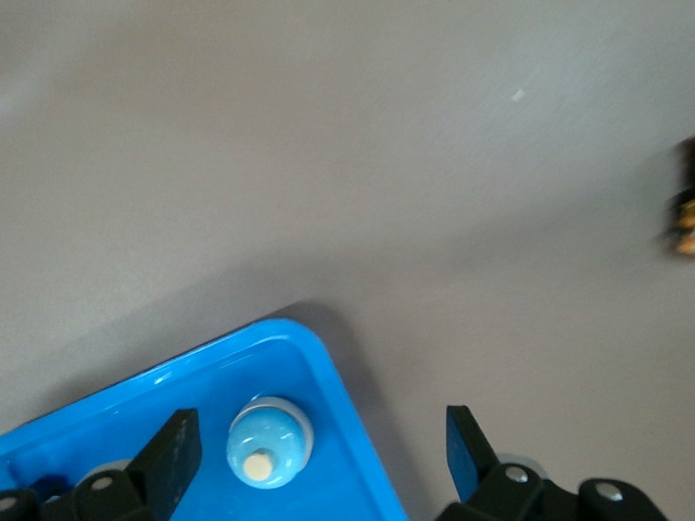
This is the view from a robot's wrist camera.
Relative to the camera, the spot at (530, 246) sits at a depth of 29.5cm.
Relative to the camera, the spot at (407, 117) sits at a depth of 29.1cm.
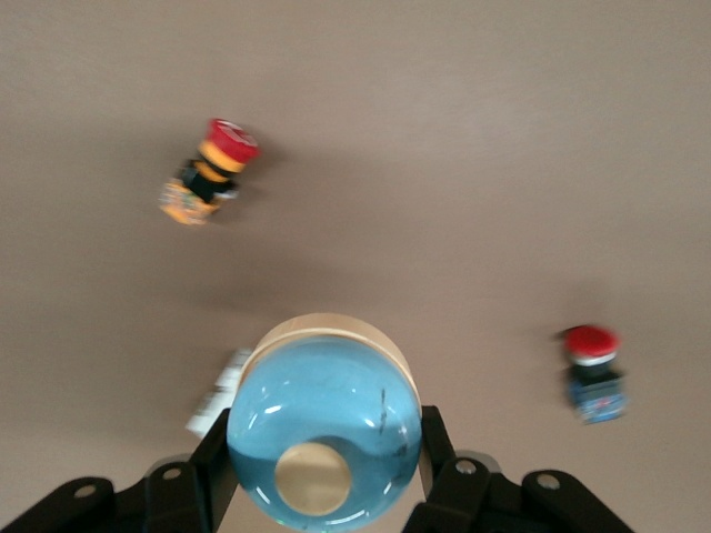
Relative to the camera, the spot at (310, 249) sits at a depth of 35.0cm.
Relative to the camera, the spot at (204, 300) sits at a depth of 36.3cm.
